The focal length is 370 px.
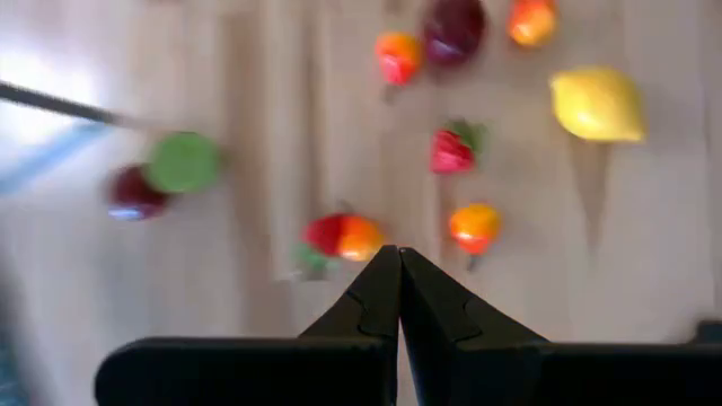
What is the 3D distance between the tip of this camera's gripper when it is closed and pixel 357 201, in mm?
177

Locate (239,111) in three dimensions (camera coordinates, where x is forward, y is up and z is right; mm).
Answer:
(305, 79, -103)

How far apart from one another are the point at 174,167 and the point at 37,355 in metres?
0.248

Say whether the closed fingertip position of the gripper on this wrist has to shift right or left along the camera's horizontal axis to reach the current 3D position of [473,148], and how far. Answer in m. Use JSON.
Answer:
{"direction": "right", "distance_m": 0.069}

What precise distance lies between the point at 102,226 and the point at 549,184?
1.248ft

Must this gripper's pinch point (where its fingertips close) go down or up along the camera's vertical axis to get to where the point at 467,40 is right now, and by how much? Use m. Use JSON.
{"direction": "up", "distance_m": 0.125}

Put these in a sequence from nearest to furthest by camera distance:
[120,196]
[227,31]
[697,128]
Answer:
[697,128]
[120,196]
[227,31]

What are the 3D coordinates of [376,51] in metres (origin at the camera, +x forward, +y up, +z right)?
(0.282, 0.119, 0.010)

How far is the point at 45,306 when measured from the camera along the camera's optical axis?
34.4 centimetres

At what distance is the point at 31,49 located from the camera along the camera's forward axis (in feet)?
1.145

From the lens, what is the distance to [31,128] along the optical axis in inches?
13.73

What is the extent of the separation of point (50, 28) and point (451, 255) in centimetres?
42.5

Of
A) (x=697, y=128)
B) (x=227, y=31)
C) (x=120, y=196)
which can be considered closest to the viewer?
(x=697, y=128)

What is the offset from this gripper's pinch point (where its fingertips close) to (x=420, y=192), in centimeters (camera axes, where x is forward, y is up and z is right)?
(16.5, 2.9, 3.2)

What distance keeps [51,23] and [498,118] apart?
0.418m

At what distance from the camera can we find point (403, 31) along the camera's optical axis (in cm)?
27.7

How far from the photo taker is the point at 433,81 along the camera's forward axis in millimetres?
273

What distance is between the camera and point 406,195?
0.907ft

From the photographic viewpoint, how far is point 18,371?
1.145 feet

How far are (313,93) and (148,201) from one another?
15.6 centimetres

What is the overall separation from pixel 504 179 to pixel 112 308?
13.98 inches

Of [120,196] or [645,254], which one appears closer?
[645,254]

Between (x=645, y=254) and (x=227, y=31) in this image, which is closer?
(x=645, y=254)

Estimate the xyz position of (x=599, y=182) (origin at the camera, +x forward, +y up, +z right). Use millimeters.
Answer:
(249, 16, 163)

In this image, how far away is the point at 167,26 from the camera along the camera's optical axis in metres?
0.319

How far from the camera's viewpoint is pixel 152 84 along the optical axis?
322 millimetres
